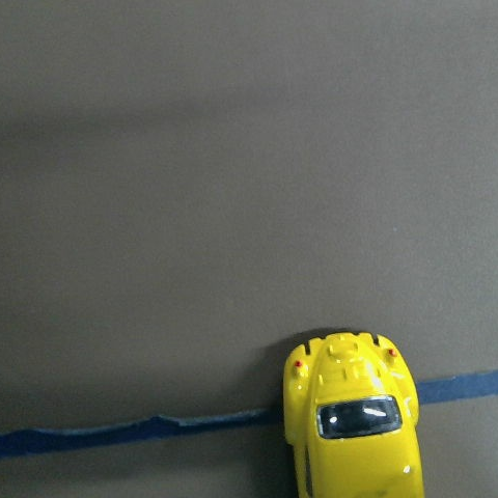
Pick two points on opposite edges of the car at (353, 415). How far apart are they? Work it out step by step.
Actual size ≈ 4.4 cm
Edge pixels: (285, 420), (418, 412)
Size in pixels = √((418 − 285)² + (420 − 412)²) = 133 px
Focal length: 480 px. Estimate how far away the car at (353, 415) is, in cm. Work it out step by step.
Depth = focal length × actual size ÷ size in pixels = 480 × 4.4 ÷ 133 = 15.9 cm
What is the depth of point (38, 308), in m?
0.172
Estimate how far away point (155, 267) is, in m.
0.175
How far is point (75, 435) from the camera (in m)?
0.175
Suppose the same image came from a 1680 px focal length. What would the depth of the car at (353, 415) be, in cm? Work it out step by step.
Depth = focal length × actual size ÷ size in pixels = 1680 × 4.4 ÷ 133 = 55.6 cm
